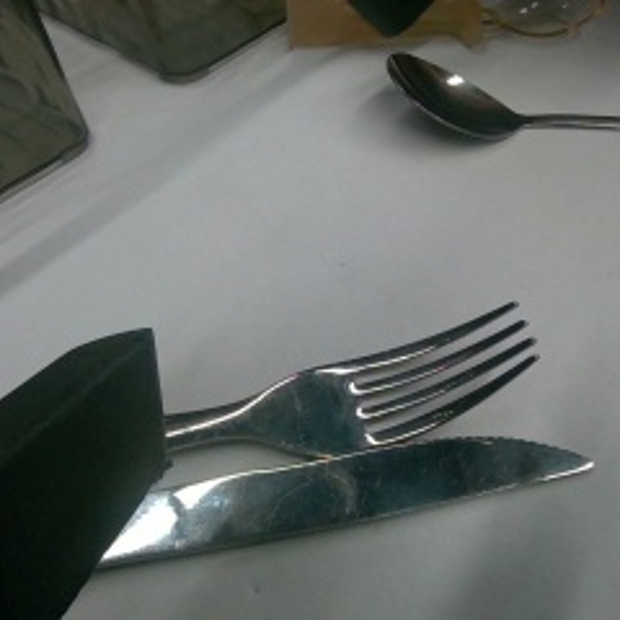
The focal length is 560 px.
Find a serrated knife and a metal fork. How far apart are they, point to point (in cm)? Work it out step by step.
Serrated knife: pixel (254, 507), depth ≈ 11.9 cm
Metal fork: pixel (311, 417), depth ≈ 13.2 cm
Gap across the image ≈ 2.0 cm
Depth gap = 13.2 - 11.9 = 1.3 cm
Total distance = √(gap across the image² + depth gap²) = √(2.0² + 1.3²) = 2.4 cm
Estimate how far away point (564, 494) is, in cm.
12.7
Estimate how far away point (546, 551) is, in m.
0.119
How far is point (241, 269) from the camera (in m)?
0.159
